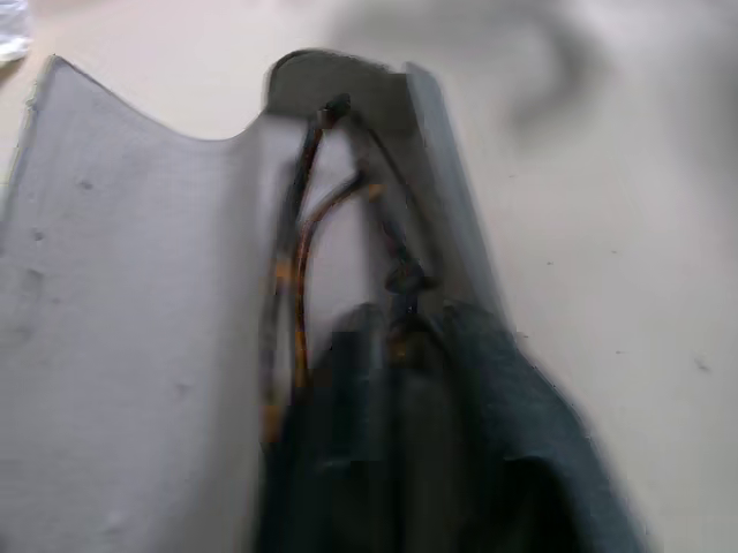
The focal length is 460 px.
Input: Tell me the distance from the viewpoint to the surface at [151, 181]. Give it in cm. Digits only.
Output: 13.5
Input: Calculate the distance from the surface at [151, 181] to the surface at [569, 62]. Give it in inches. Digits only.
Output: 6.9
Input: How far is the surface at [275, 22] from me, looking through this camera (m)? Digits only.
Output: 0.201
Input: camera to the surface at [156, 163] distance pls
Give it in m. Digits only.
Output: 0.140
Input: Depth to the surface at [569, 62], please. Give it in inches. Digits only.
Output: 7.7
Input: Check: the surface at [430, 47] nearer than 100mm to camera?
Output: nope
